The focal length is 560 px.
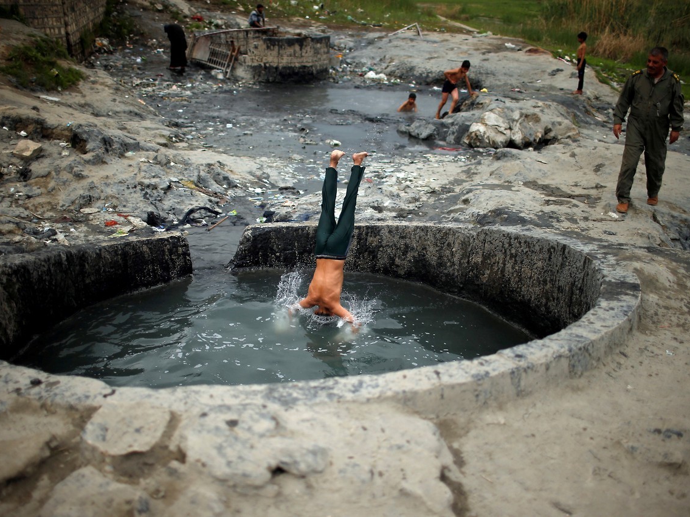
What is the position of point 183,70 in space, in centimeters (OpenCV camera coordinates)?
(-437, -507, 1510)

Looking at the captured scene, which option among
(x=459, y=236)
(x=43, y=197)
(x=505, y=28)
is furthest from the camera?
(x=505, y=28)

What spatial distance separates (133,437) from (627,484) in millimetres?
2058

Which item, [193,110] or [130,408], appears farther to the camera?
[193,110]

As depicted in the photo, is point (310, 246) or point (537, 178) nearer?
point (310, 246)

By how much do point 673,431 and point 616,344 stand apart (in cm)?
64

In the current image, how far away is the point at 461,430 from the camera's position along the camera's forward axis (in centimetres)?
255

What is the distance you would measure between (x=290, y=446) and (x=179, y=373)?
210 centimetres

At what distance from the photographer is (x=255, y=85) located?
1522 cm

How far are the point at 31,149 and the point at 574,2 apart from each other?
20.3 metres

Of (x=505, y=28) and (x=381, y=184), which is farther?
(x=505, y=28)

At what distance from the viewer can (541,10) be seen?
907 inches

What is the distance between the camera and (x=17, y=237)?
542 centimetres

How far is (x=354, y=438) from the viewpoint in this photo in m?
2.32

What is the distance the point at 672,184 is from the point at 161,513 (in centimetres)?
730

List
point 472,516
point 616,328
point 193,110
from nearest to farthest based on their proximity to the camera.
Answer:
point 472,516, point 616,328, point 193,110

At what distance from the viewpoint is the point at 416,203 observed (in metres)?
7.21

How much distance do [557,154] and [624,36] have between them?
39.2ft

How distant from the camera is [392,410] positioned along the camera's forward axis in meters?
2.48

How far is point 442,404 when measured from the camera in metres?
2.57

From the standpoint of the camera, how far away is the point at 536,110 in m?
10.8

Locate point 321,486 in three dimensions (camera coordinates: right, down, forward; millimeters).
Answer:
(-89, 874, 2153)

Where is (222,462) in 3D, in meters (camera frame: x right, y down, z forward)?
(-0.47, 0.78, 2.13)
